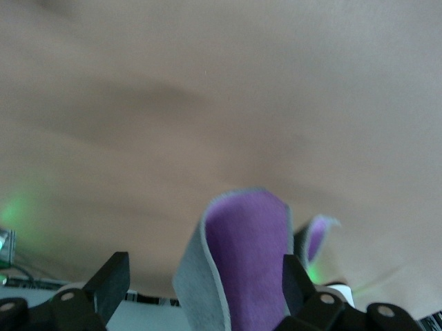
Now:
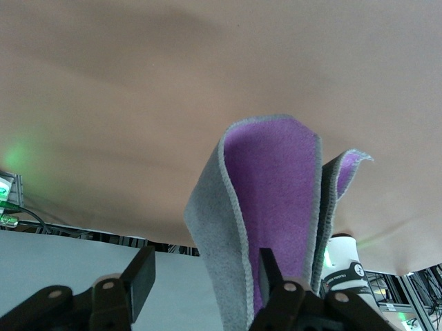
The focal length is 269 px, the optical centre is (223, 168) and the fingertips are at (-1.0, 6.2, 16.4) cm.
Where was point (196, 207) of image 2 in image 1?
[183, 277]
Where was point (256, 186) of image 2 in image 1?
[237, 254]
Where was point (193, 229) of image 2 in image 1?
[182, 298]
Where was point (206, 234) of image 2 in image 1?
[193, 305]
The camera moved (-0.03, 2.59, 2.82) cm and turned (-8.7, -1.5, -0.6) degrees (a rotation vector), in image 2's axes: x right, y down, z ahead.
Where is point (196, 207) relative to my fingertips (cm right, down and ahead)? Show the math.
Match in image 1: (183, 277)
Lens distortion: small, but the parallax is too slight for a reliable depth
Depth ≈ 20.7 cm
Right of the camera = (x - centre x) · depth / focal length = (196 - 223) · 20.7 / 269 = -2.1 cm
Down from the camera = (y - centre y) · depth / focal length = (207 - 168) · 20.7 / 269 = 3.0 cm
From the fingertips = (right, down, depth) - fingertips = (-2.1, 3.0, 20.7) - (-1.0, 6.2, 16.4) = (-1.1, -3.2, 4.3) cm
If I closed now, would that point be between the fingertips? no
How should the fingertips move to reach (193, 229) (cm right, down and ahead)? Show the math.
Match in image 1: (182, 298)
Lens distortion: small, but the parallax is too slight for a reliable depth
Depth ≈ 21.2 cm
Right of the camera = (x - centre x) · depth / focal length = (193 - 223) · 21.2 / 269 = -2.4 cm
Down from the camera = (y - centre y) · depth / focal length = (229 - 168) · 21.2 / 269 = 4.8 cm
From the fingertips = (right, down, depth) - fingertips = (-2.4, 4.8, 21.2) - (-1.0, 6.2, 16.4) = (-1.4, -1.4, 4.8) cm
If I closed now, would that point be between the fingertips? no
